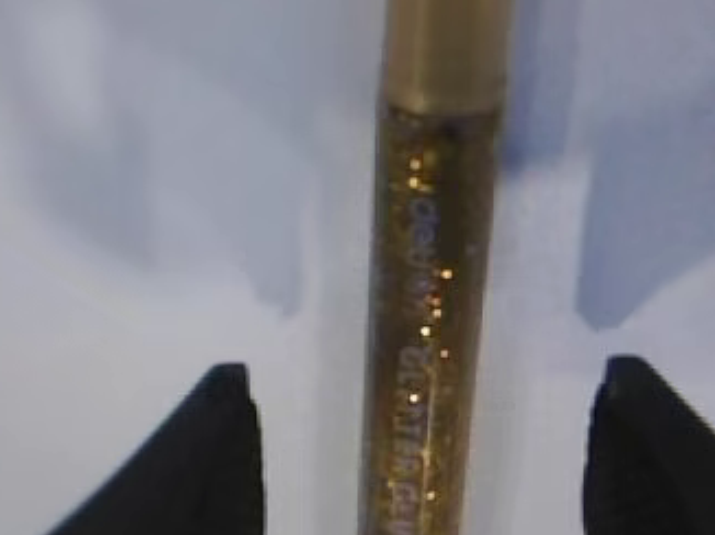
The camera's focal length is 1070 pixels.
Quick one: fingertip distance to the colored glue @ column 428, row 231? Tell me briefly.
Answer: 0.018m.
